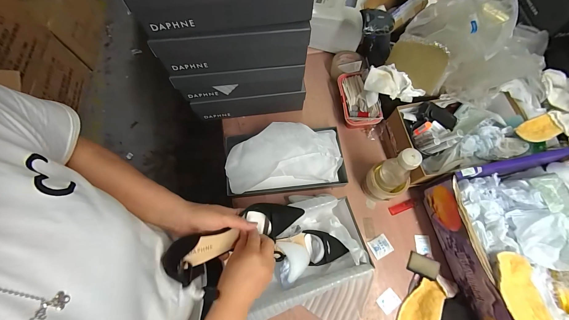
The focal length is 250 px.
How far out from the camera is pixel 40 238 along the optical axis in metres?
0.20

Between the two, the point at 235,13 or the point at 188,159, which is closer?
the point at 235,13

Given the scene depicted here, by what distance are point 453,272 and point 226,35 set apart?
2.298ft

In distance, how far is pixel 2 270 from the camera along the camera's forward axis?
173mm

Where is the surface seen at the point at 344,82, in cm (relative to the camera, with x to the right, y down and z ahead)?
(17.0, -22.1, 69.9)

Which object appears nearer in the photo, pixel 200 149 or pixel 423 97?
pixel 423 97

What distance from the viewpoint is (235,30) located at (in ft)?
1.47

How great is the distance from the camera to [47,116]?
28.2 centimetres

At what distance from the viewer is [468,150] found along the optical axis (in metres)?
0.58

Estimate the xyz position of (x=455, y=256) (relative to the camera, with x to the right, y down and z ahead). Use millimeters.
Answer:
(376, 212, 538)

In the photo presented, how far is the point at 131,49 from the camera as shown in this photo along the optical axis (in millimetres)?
1551

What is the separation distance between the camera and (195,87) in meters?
0.57

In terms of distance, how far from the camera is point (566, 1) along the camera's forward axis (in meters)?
0.61

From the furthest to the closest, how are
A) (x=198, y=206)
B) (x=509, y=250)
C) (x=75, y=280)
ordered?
(x=509, y=250)
(x=198, y=206)
(x=75, y=280)

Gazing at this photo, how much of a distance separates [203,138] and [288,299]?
1169 millimetres

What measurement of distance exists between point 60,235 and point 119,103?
1558 millimetres

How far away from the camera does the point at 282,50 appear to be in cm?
49.5

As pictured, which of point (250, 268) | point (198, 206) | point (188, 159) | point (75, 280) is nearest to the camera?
point (75, 280)

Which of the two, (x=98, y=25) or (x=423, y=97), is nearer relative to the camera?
(x=423, y=97)

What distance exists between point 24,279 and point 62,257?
2.9cm

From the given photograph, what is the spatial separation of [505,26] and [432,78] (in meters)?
0.17

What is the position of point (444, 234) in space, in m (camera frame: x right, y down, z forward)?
(0.366, 0.171, 0.561)

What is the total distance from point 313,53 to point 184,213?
64.9cm
